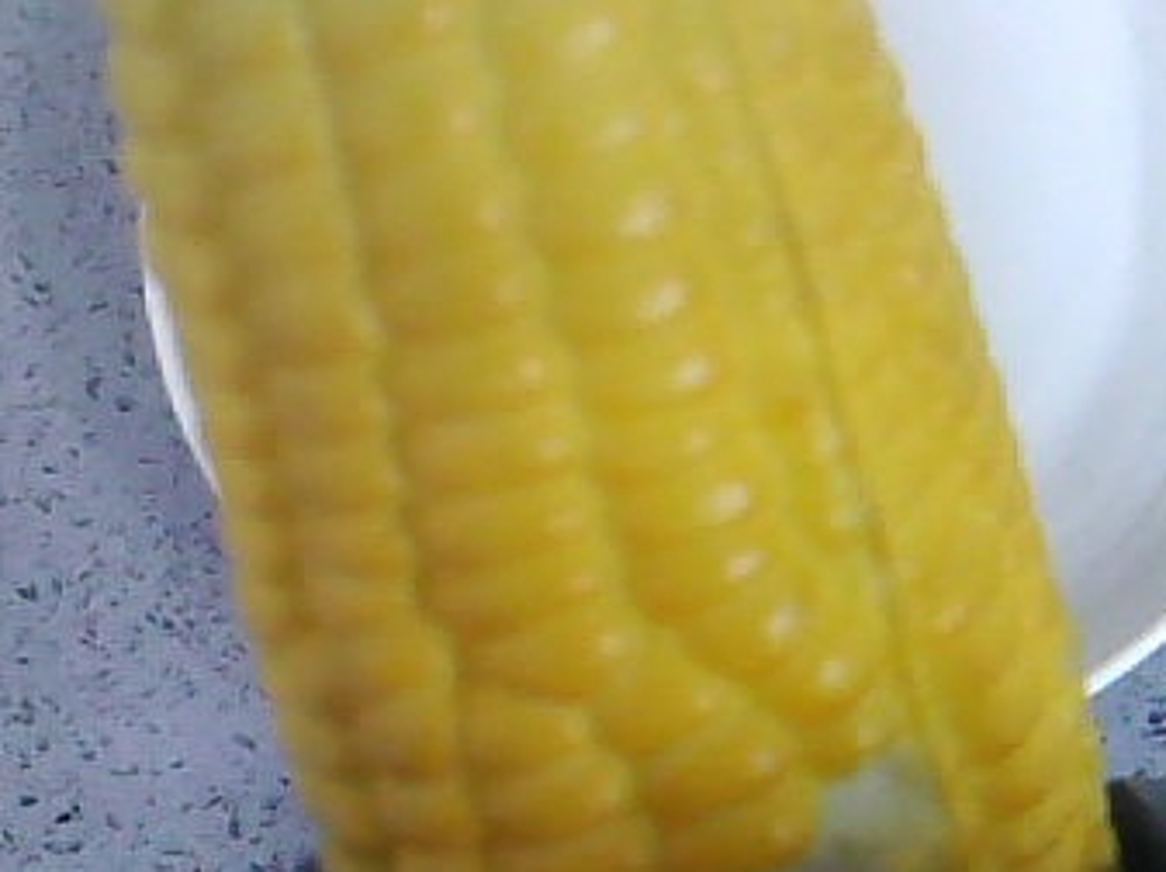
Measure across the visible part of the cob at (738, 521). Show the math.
Actual size ≈ 4.3 cm
Endpoints: (261, 663), (1011, 441)
Size in the image = √((1011 − 261)² + (663 − 441)²) = 782 px
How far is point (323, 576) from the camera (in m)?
0.087
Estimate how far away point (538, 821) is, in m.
0.086
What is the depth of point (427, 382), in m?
0.083
